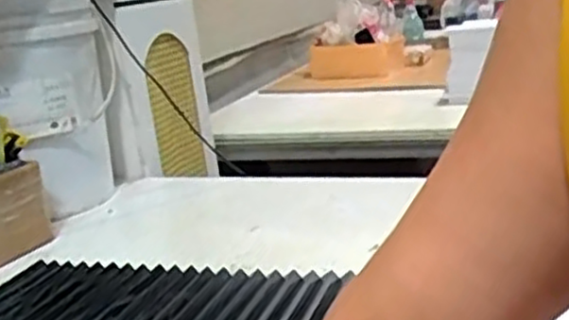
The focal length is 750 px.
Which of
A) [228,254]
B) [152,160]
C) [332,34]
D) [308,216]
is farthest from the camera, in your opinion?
[332,34]

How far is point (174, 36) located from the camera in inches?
63.48

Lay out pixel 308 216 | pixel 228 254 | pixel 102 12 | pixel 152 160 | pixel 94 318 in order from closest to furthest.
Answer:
1. pixel 94 318
2. pixel 228 254
3. pixel 308 216
4. pixel 102 12
5. pixel 152 160

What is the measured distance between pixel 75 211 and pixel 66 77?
0.748 feet

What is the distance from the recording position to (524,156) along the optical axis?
274 mm

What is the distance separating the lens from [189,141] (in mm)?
1661

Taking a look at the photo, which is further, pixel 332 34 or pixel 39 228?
pixel 332 34

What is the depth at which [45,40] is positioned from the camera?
1187mm

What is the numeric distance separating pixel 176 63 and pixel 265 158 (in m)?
0.42

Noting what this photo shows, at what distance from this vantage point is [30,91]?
119.3cm

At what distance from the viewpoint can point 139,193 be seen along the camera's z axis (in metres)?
1.39

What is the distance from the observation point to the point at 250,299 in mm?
697

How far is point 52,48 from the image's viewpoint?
1.20 m

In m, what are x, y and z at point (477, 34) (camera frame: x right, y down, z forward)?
(0.568, -0.368, 2.222)

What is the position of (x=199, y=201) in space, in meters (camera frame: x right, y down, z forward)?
(-0.150, 0.074, 1.323)

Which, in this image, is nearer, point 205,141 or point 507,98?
point 507,98

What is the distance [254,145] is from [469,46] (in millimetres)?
744

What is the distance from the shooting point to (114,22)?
1360 mm

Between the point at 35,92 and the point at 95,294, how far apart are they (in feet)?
1.81

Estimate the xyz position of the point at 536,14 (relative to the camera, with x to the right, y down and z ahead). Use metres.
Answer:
(0.091, -0.052, 0.273)

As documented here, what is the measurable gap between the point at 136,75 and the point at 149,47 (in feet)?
0.28

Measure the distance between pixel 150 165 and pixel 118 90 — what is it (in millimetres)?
193

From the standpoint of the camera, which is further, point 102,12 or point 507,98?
point 102,12
